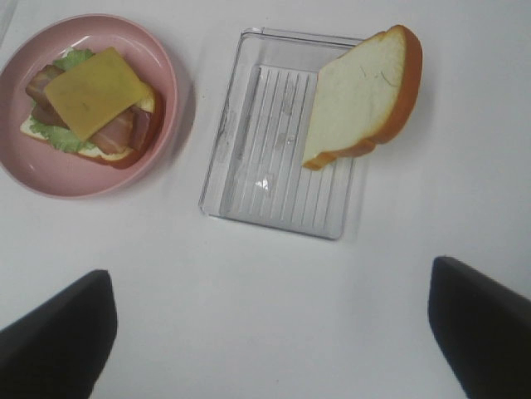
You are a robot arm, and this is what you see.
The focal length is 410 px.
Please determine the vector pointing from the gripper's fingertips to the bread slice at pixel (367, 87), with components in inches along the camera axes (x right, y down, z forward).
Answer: (3.4, -4.4, 9.0)
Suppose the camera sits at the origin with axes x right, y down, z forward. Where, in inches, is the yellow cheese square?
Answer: (-6.9, -3.8, 17.0)
